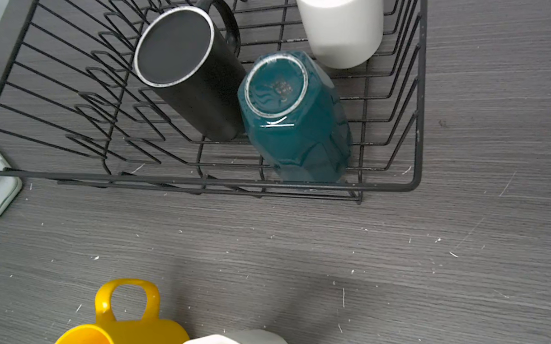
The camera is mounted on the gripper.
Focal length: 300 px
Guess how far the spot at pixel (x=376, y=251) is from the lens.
Approx. 283 millimetres
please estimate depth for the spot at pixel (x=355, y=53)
Approx. 320 millimetres
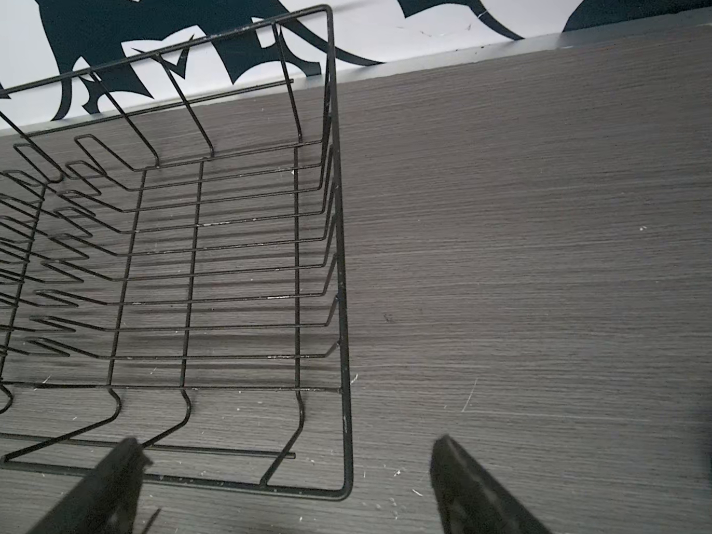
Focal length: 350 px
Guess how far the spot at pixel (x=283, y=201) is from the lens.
Approx. 370 millimetres
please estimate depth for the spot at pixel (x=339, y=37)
Approx. 401 millimetres
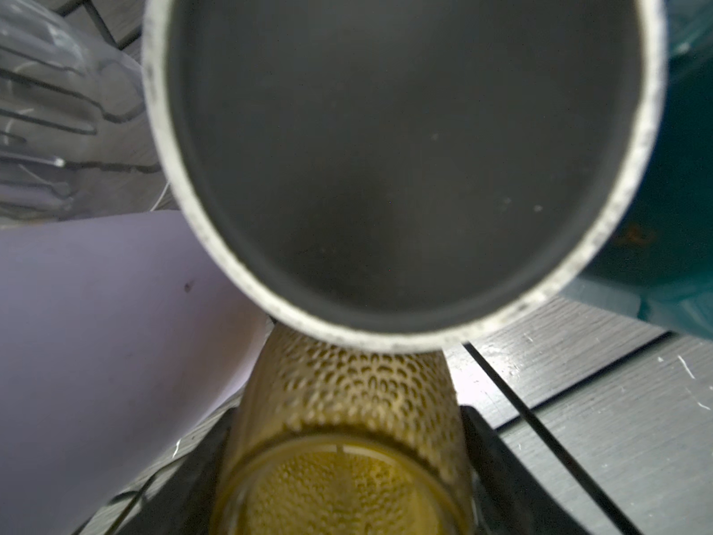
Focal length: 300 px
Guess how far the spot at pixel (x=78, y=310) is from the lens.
Approx. 69 millimetres
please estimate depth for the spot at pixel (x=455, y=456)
Approx. 67 millimetres
